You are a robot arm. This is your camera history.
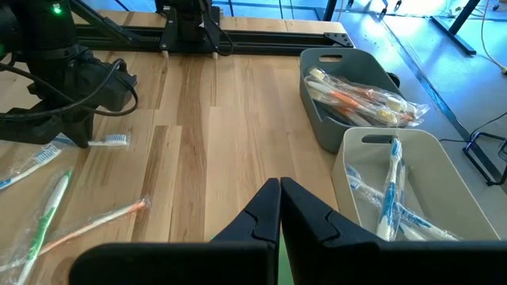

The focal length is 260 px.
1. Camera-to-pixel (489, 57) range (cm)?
244.6 cm.
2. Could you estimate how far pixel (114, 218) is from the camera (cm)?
31.9 cm.
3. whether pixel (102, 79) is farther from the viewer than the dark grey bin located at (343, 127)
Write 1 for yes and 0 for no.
0
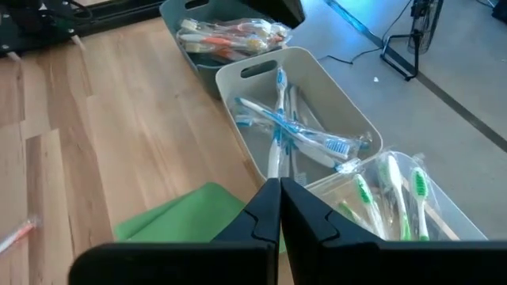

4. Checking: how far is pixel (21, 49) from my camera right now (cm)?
46.0 cm.
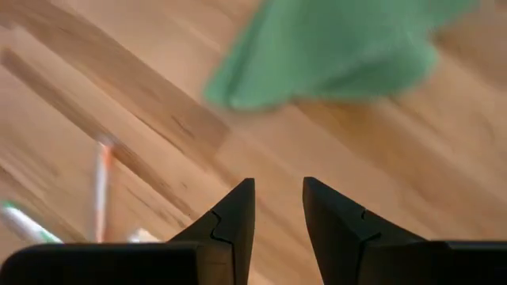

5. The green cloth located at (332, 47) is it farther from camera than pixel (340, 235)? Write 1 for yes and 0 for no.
1
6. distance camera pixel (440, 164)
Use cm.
18.5 cm.
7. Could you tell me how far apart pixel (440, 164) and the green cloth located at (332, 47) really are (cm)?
11.5 cm.
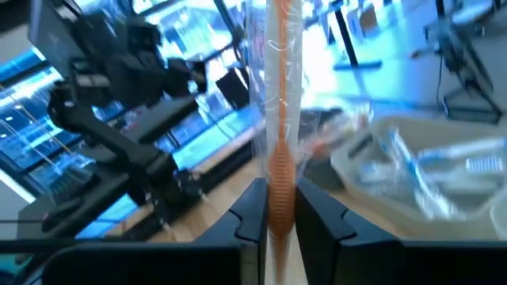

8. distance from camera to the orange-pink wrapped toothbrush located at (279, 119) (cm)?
9.5 cm.
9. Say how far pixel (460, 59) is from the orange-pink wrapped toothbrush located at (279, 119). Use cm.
190.8 cm.
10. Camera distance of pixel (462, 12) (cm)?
264.4 cm.
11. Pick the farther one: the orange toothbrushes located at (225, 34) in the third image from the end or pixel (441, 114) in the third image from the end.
Pixel (441, 114) in the third image from the end.
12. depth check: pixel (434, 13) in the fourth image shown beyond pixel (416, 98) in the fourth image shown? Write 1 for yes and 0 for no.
1
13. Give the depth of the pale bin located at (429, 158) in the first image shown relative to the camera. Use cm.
36.3 cm.
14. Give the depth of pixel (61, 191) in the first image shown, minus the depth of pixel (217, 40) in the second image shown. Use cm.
-7.9 cm.
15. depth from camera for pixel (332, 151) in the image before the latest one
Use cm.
19.8 cm.
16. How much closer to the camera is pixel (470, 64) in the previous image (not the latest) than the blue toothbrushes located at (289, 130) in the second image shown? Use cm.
14.2 cm.
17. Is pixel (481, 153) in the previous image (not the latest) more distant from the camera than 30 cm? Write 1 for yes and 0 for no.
0
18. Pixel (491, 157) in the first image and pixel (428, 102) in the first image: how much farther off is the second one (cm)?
34.2 cm.
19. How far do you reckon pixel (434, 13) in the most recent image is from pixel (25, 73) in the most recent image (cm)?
508.9 cm.
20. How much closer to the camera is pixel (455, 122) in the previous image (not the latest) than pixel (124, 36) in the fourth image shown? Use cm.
16.9 cm.
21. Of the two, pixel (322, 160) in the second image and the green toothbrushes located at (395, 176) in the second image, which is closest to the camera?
The green toothbrushes located at (395, 176) in the second image.
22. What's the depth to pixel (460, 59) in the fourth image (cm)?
150.4 cm.
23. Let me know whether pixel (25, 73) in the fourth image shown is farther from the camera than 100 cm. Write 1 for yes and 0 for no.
1
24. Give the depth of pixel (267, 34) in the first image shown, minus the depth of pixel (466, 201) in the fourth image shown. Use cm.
33.0 cm.
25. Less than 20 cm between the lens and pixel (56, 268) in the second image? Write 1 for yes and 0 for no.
0
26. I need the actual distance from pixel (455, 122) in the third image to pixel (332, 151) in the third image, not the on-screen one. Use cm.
8.8 cm.
